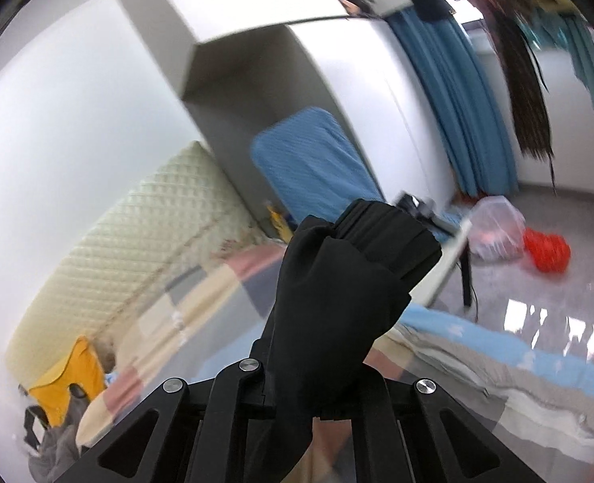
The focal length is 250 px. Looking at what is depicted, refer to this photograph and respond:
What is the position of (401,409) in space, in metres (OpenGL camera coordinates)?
(0.033, -0.053, -0.060)

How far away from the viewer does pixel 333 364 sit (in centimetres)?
7.2

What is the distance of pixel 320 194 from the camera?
0.790m

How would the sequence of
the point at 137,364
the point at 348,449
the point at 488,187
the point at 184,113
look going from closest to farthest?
1. the point at 348,449
2. the point at 137,364
3. the point at 184,113
4. the point at 488,187

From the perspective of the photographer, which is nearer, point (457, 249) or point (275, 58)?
point (457, 249)

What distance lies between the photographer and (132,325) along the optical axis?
2.451ft

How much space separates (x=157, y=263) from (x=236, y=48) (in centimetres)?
91.5

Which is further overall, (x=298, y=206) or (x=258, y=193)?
(x=258, y=193)

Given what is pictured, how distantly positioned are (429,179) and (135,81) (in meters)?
1.575

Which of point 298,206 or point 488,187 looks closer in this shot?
point 298,206

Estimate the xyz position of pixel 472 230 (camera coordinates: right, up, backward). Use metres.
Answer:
(0.850, 0.063, -0.982)

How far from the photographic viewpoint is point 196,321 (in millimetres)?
627

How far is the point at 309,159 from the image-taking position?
76.4cm

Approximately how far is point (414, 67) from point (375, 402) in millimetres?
1542

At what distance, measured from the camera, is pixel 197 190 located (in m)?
0.976

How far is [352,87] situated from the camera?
0.814m

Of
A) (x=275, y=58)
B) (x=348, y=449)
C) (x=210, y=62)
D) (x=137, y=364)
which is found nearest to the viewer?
(x=348, y=449)

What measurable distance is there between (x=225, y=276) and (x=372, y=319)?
2.299 feet

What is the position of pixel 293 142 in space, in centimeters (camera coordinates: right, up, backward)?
(-1.1, 31.3, -73.6)

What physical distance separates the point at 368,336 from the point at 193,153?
3.530ft

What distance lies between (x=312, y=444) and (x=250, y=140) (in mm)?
1143

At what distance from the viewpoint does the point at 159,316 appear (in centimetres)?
71.7

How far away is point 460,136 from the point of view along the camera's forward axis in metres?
1.103
